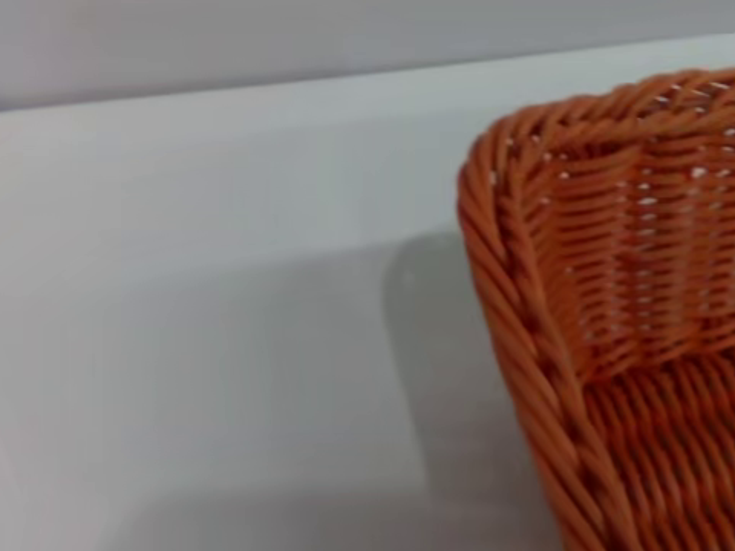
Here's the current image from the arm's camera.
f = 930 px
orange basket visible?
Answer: yep
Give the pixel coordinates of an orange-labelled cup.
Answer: not visible
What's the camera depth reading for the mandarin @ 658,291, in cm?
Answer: not in frame
